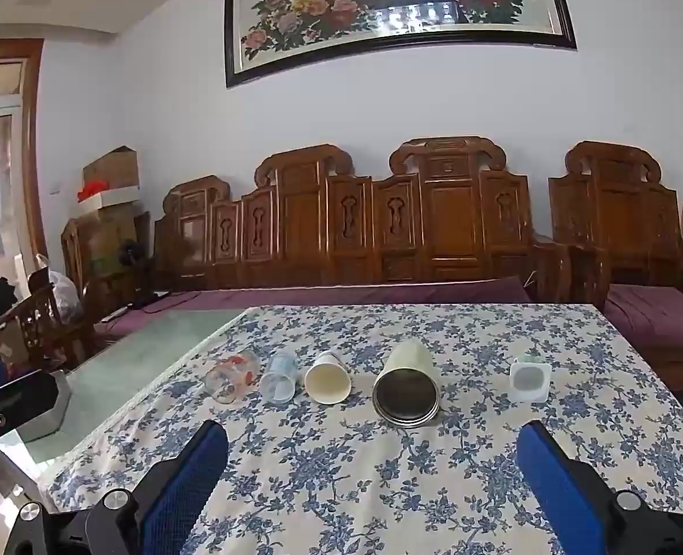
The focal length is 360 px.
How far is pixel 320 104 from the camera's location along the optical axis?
65.22 inches

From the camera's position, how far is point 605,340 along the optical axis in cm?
58.2

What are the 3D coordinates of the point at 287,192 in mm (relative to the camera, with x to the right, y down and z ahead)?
(-273, -430, 1757)

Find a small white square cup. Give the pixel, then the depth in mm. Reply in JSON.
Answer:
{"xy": [529, 378], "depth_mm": 452}

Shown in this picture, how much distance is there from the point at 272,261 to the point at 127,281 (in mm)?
937

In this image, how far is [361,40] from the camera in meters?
1.499

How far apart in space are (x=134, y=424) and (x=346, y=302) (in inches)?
37.90

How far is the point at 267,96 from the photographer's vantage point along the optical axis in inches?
68.19

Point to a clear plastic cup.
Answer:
(280,377)

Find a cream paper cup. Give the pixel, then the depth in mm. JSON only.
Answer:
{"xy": [327, 379], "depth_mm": 528}

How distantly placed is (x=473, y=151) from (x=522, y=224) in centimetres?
38.7

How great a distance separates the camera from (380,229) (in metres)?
1.607

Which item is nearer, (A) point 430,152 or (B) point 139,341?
(B) point 139,341

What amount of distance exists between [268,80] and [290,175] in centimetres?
58.9

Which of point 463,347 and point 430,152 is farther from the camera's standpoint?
point 430,152

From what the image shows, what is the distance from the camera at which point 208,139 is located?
74.80 inches

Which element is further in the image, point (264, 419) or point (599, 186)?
point (599, 186)

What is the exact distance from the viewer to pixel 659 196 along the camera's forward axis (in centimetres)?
113.1

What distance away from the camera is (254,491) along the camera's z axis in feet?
1.179

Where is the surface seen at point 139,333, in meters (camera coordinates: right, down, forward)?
(-0.651, 0.155, 0.999)
